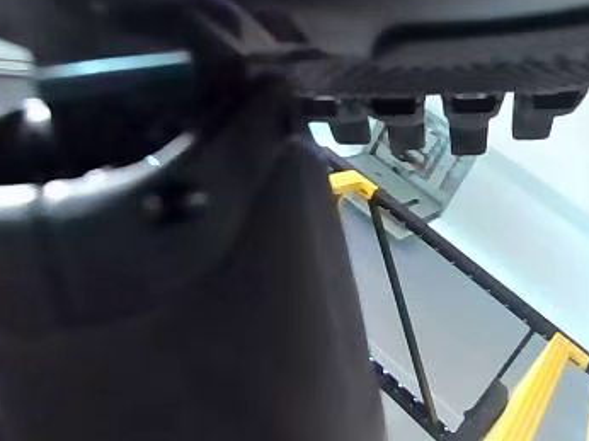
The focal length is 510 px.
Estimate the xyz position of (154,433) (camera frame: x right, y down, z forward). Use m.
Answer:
(-0.016, 0.025, 0.067)

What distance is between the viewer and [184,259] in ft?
0.195

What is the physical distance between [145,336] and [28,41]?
0.121 ft

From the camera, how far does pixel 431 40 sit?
57 mm

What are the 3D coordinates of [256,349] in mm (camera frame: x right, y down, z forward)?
(-4, 16, 66)

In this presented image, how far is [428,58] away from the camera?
0.060 metres

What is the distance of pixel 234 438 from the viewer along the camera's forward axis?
0.069m

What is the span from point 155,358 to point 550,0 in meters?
0.060

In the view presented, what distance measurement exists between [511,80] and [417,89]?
0.013m

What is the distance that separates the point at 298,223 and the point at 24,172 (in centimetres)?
3.1

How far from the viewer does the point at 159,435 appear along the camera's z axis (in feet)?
0.221

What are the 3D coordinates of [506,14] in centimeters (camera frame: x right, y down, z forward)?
(2.4, -2.3, 5.3)

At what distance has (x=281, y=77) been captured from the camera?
0.064 m

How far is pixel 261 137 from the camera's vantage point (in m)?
0.062

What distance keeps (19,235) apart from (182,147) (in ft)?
0.058

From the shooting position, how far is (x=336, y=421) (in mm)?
76

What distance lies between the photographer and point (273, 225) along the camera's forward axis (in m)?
0.064
